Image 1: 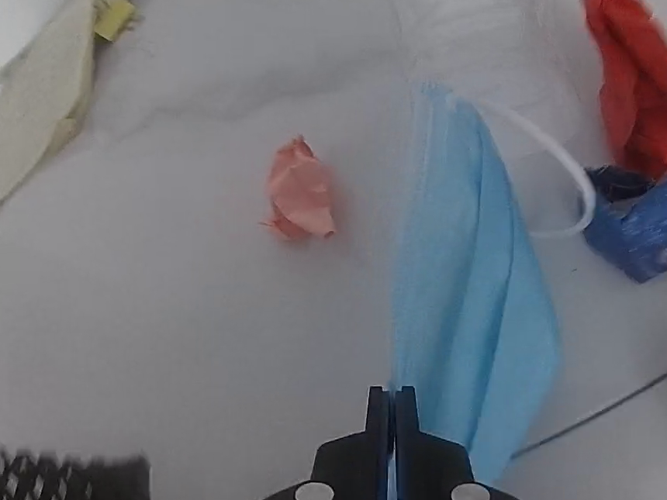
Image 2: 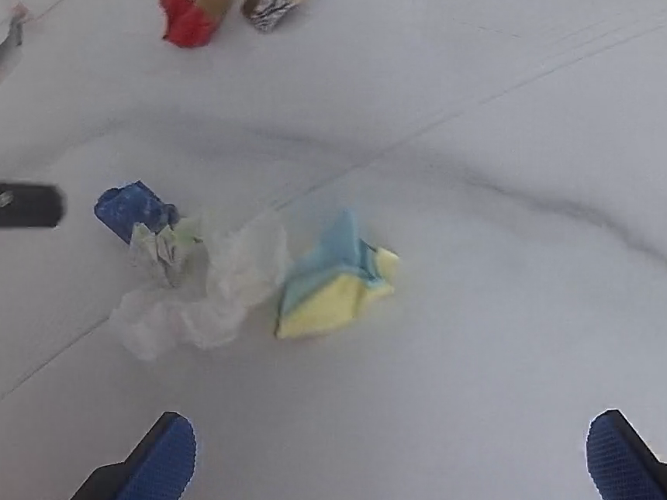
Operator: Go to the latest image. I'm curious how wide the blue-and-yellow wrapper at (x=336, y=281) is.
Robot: The blue-and-yellow wrapper at (x=336, y=281) is roughly 3.8 centimetres across.
